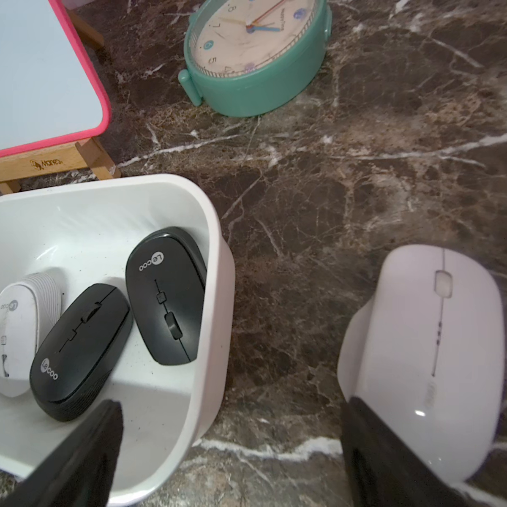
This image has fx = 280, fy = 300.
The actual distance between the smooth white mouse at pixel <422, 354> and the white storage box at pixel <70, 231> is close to 28.2 cm.
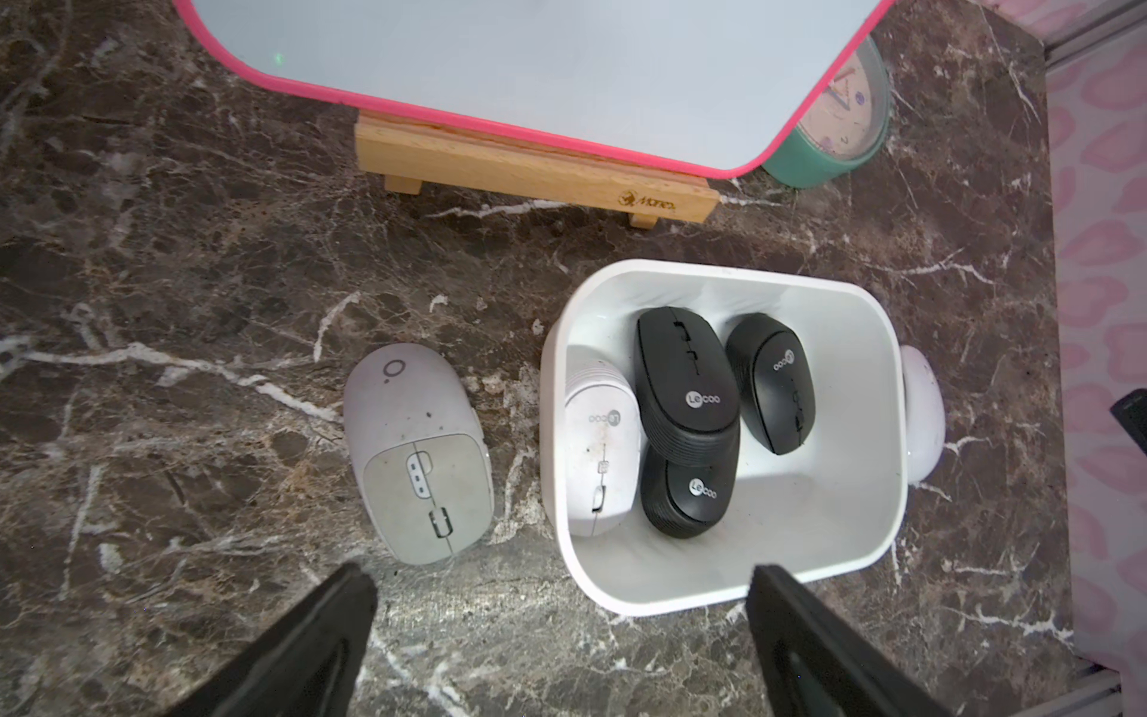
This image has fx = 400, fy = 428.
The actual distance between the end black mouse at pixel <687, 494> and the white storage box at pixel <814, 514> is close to 12.4 cm.
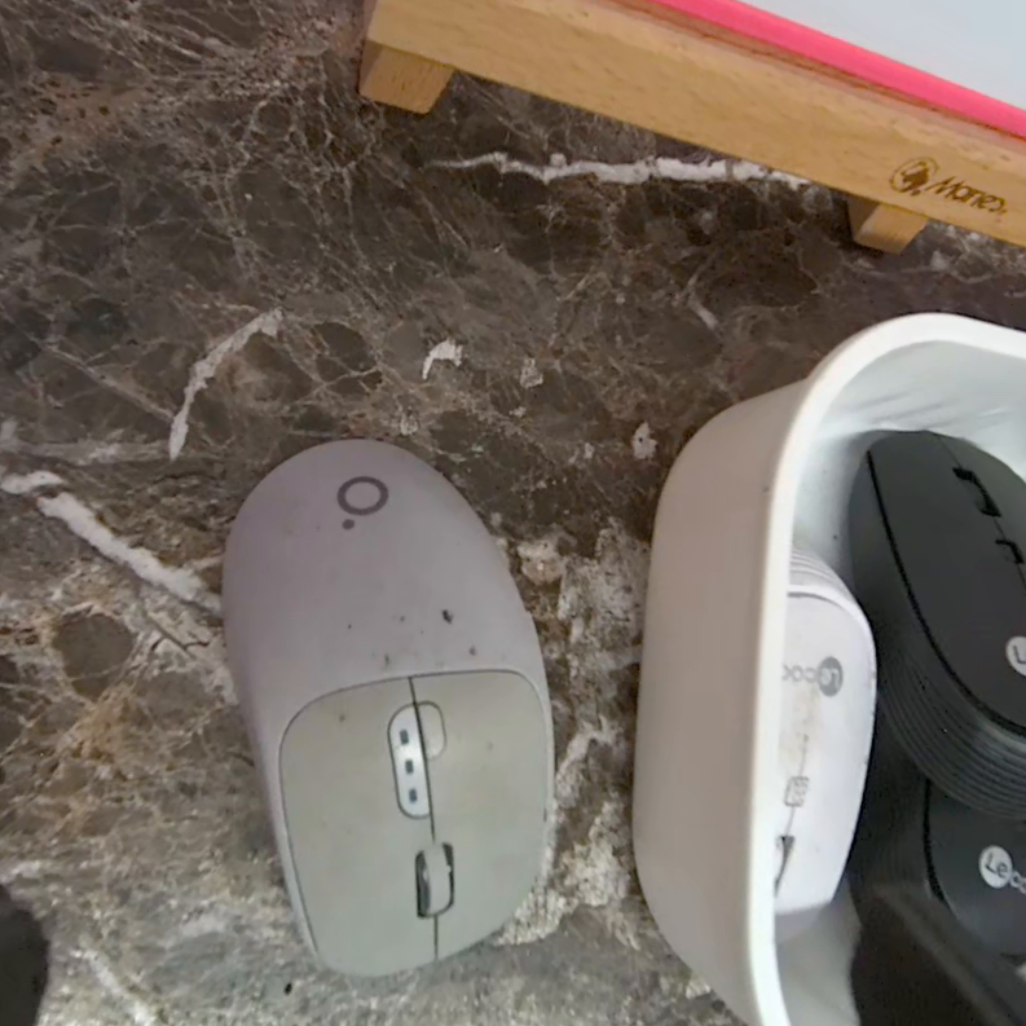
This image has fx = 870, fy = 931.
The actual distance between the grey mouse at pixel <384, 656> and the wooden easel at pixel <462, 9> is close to 11.8 cm.
